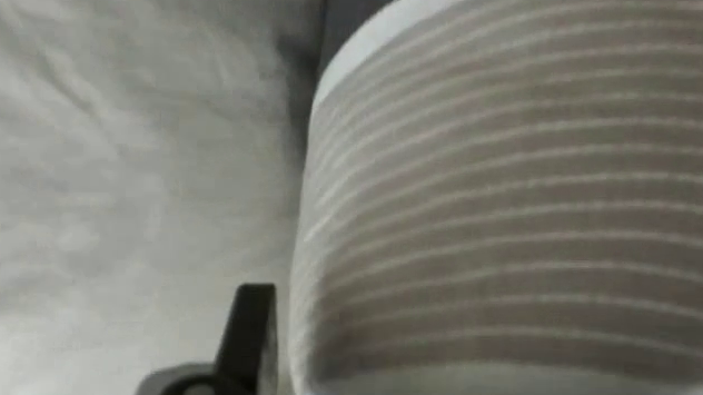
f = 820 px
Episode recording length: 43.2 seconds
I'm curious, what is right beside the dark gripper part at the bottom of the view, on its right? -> a striped cloth item, like a pillow
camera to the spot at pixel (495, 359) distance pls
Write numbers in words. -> Thirteen centimetres
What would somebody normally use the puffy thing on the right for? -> resting the head on
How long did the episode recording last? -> 43.2 seconds
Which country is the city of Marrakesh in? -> Morocco
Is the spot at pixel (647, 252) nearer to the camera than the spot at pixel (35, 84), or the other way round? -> The spot at pixel (647, 252)
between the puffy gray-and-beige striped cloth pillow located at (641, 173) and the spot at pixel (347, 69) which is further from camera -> The spot at pixel (347, 69)
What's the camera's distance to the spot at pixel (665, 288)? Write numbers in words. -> Twelve centimetres
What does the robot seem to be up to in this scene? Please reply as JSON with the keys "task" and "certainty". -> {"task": "reaching toward or handling a soft item on a cloth surface", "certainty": "low"}
